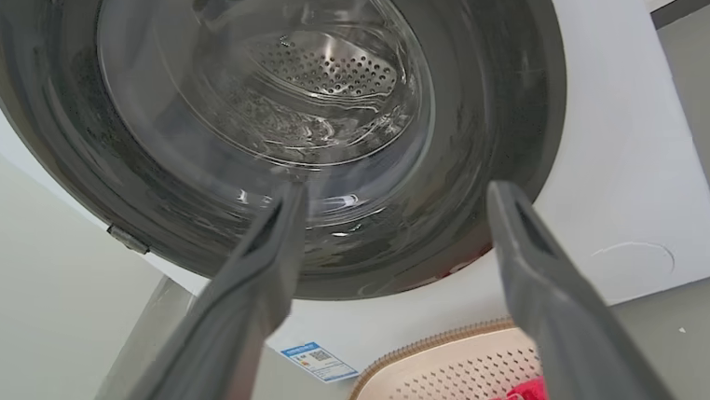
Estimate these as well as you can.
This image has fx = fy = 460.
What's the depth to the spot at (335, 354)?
728 millimeters
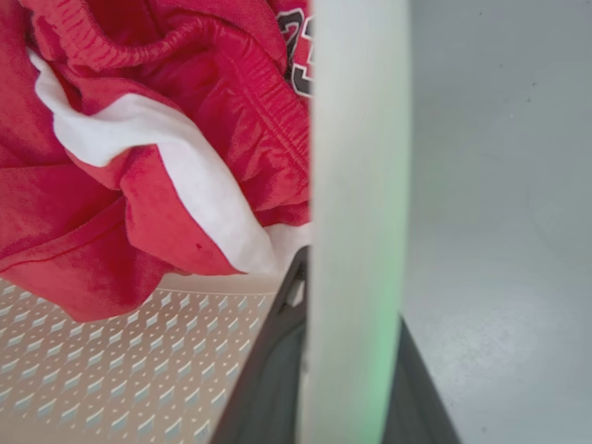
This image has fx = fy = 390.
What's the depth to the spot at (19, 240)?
186 millimeters
